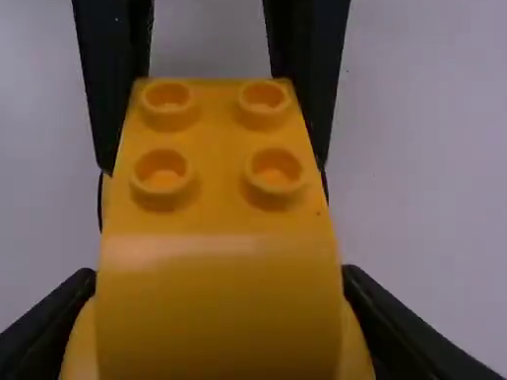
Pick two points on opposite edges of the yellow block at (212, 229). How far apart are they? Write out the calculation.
True size ≈ 3.1 cm
Endpoints: (103, 229), (332, 229)
Size in pixels = 332 - 103 = 229 px
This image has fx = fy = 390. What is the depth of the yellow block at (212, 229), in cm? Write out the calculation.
Depth = focal length * true size / size in pixels = 390 * 3.1 / 229 = 5.3 cm
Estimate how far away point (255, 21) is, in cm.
20.7
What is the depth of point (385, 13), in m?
0.213
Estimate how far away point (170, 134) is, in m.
0.065
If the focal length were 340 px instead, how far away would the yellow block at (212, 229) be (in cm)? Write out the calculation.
Depth = focal length * true size / size in pixels = 340 * 3.1 / 229 = 4.6 cm
